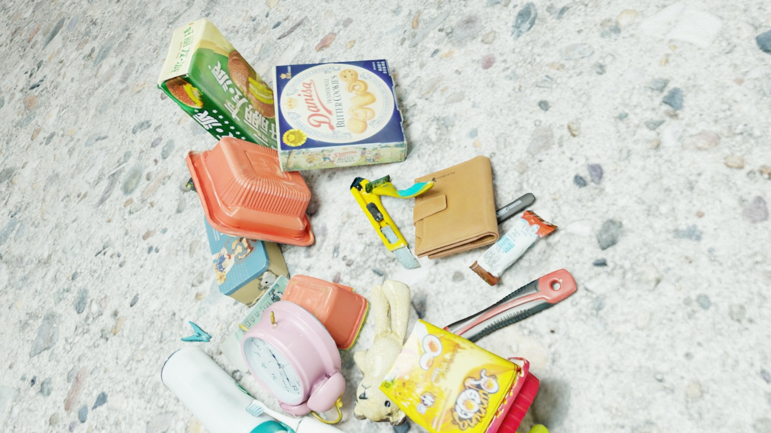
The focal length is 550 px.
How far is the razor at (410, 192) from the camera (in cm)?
72.7
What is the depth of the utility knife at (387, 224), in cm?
75.7
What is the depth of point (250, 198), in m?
0.76
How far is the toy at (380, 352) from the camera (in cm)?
61.6
